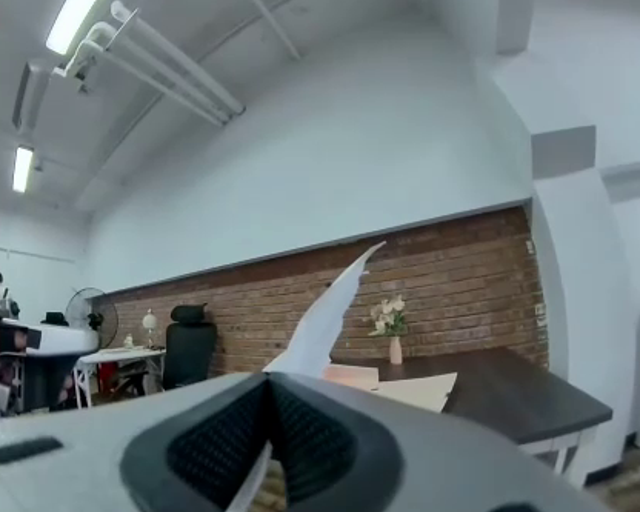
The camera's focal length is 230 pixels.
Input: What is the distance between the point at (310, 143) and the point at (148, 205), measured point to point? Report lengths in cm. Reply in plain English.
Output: Best guess: 203cm.
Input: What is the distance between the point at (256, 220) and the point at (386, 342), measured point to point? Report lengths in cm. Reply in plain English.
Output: Best guess: 112cm.
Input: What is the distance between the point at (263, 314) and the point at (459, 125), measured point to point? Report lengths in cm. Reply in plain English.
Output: Best guess: 167cm.
